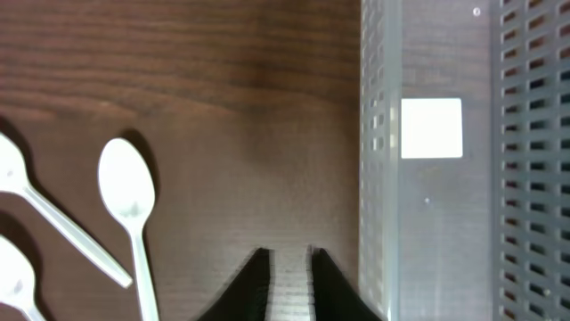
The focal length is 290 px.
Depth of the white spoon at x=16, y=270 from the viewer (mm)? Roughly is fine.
209 millimeters
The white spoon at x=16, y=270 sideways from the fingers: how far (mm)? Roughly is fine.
Left: 196 millimeters
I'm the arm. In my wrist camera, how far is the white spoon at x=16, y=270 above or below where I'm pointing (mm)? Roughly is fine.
Down: 92 millimeters
